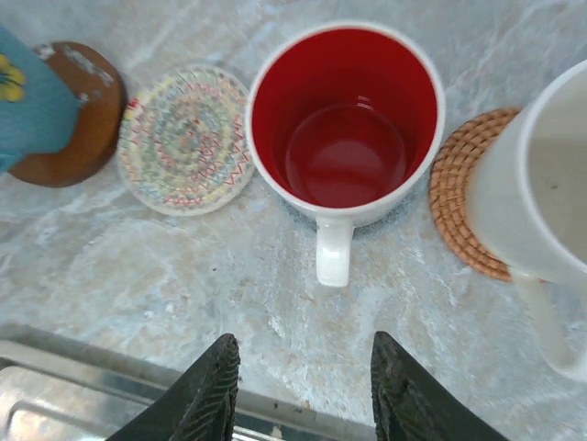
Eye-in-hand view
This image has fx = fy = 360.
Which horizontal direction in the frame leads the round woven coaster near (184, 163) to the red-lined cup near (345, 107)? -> right
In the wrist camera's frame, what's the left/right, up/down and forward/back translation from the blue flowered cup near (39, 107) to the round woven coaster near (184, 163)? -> right 7.9 centimeters, then down 2.9 centimeters, then forward 3.0 centimeters
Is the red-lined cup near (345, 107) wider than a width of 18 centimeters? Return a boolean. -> false
